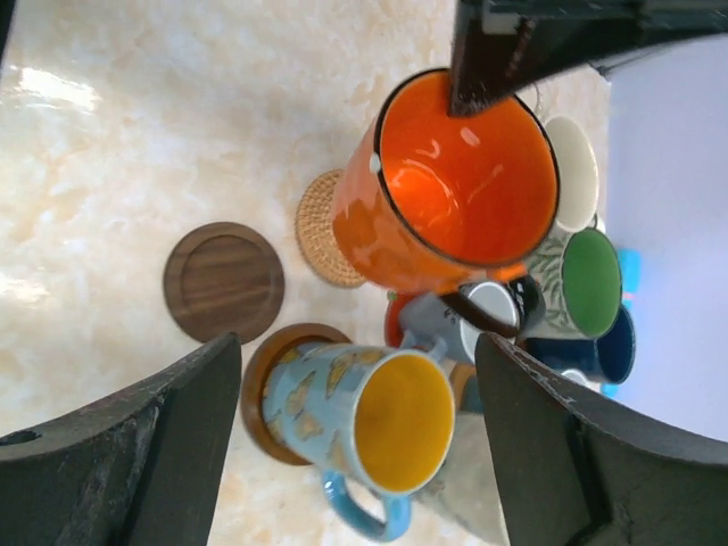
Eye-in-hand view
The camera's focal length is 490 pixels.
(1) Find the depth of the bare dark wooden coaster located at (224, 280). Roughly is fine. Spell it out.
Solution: thirty-five centimetres
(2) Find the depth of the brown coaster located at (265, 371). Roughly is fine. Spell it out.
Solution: thirty-six centimetres
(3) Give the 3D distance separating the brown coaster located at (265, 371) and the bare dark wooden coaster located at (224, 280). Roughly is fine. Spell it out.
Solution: seven centimetres
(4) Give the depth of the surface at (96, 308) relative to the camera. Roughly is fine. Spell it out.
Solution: thirty-one centimetres
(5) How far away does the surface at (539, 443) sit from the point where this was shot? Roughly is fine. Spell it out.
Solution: ten centimetres
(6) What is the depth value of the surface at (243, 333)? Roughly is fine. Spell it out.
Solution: thirty-six centimetres
